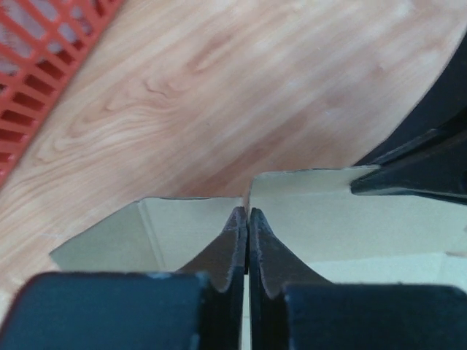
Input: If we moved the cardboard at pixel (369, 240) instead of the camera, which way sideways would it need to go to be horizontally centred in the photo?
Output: Left
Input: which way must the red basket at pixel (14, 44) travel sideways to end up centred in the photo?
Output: Right
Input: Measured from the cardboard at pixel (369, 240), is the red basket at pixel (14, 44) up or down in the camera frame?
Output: Up
